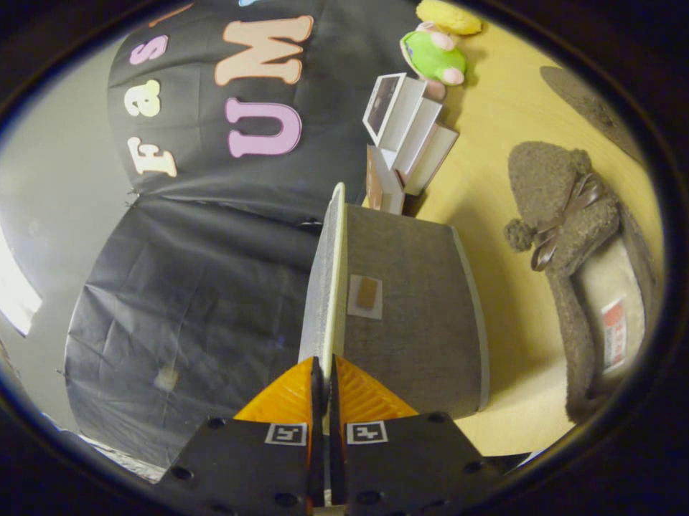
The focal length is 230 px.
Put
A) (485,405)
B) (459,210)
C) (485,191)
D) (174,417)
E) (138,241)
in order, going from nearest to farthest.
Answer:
(485,405)
(485,191)
(459,210)
(174,417)
(138,241)

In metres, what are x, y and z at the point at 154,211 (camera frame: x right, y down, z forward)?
(-1.020, -0.307, 0.951)

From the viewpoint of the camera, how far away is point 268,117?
0.653 m

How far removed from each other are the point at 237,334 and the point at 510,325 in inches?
33.89

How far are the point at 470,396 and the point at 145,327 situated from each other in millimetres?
1113

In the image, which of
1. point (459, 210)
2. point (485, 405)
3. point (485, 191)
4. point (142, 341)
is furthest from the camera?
point (142, 341)

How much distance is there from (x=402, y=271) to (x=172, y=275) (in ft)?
3.299

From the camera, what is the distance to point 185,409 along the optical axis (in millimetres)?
567

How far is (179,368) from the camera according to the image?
65.3 cm

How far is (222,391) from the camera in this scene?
0.653 m

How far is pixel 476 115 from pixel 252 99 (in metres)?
0.706

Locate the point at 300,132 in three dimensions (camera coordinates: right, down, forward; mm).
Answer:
(-147, -516, 720)

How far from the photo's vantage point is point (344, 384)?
102 mm

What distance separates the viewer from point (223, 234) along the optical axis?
972mm

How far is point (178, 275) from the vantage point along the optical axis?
2.731 feet

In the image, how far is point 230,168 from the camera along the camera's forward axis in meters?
0.849

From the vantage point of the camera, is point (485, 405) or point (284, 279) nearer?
point (485, 405)

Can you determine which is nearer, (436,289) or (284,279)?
(436,289)

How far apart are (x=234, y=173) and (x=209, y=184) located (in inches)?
6.32

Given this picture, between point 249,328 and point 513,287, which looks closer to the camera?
point 513,287

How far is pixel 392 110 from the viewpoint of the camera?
0.962 feet

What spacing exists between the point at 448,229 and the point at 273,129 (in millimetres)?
748

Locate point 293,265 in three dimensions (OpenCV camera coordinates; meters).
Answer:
(-0.211, 0.035, 0.969)
